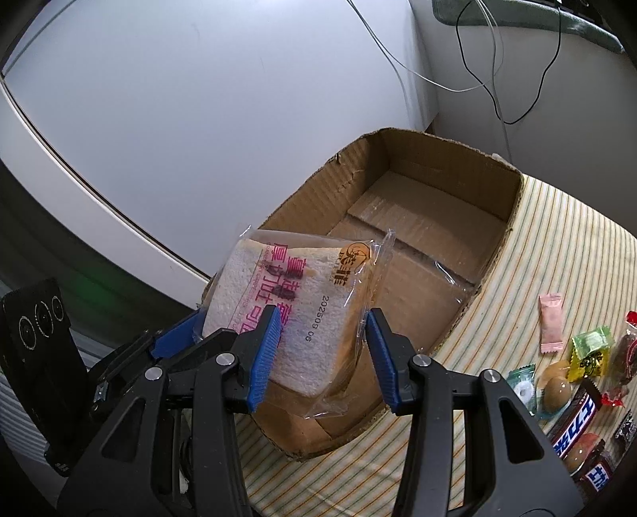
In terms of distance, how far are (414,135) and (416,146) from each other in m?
0.013

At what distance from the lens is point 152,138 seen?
0.166 metres

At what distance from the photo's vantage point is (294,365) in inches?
4.27

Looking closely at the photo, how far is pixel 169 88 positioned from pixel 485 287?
0.328 m

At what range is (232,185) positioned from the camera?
249 mm

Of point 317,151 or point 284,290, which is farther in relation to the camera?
point 317,151

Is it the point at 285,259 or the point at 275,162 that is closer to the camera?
the point at 285,259

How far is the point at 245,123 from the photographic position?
228mm

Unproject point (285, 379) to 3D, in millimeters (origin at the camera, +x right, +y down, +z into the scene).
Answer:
(-17, 62, 106)

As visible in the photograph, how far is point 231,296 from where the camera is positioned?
0.501 ft

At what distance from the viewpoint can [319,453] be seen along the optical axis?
0.102 meters

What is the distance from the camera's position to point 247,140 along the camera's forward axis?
0.239 metres

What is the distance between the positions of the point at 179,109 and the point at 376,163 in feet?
0.713

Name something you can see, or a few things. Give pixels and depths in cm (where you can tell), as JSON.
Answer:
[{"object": "cardboard box", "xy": [494, 247]}, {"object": "striped cloth", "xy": [538, 239]}, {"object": "bagged bread", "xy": [295, 314], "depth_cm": 12.3}]

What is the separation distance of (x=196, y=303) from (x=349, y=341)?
0.218 m

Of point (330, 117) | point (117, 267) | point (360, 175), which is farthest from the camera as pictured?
point (330, 117)

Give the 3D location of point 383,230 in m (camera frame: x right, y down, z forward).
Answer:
(0.062, -0.020, 0.234)

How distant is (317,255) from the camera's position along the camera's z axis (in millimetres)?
133
